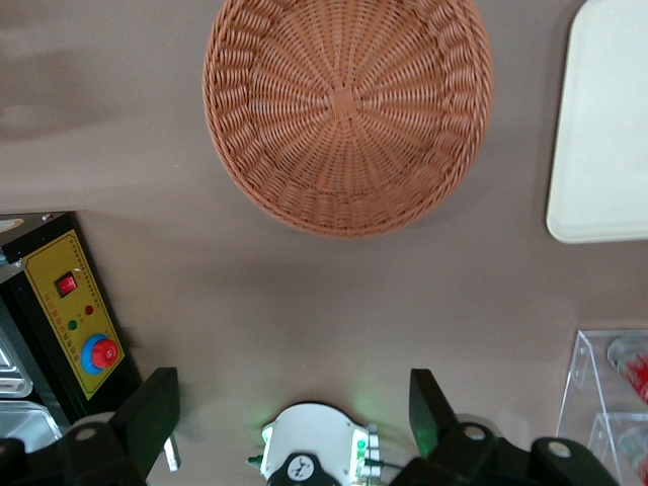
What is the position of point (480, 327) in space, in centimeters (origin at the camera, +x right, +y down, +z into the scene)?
(22.0, 11.3, 56.1)

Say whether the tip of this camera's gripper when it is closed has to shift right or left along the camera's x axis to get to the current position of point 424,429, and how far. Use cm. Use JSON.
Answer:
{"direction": "right", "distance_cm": 4.3}

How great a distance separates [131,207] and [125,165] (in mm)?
58

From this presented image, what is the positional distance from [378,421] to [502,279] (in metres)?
0.328

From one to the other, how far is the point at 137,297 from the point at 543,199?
1.930ft

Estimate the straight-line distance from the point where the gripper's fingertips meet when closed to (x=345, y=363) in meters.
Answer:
0.477

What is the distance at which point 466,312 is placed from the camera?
0.552 meters

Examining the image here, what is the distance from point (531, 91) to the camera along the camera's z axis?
0.420 m

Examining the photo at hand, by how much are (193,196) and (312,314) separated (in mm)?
237

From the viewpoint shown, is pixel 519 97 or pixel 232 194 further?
pixel 232 194

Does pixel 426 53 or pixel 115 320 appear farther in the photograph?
pixel 115 320

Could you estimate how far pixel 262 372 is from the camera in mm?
649

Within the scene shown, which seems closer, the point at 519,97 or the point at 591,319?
the point at 519,97

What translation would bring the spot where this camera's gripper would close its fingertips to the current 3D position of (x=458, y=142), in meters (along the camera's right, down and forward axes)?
(0.149, -0.163, 0.246)

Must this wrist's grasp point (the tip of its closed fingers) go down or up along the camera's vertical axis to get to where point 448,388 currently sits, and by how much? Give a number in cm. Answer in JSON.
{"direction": "down", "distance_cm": 16.9}

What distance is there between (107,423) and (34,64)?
52.8 centimetres

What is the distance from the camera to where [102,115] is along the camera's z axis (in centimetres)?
48.7

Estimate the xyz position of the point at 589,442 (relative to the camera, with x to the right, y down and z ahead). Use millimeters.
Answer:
(420, 311, 624)

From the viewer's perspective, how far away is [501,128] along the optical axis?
43.9cm

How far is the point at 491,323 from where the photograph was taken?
1.824 feet

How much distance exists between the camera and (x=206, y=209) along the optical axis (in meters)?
0.528

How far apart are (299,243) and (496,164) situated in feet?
0.868

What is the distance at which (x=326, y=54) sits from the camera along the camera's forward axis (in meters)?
0.415

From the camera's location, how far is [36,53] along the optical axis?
1.516ft

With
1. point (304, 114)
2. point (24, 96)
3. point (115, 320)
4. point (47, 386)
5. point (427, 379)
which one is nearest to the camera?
point (427, 379)

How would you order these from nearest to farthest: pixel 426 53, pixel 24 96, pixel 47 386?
1. pixel 426 53
2. pixel 24 96
3. pixel 47 386

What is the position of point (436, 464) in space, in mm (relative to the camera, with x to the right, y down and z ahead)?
(24, 48, 87)
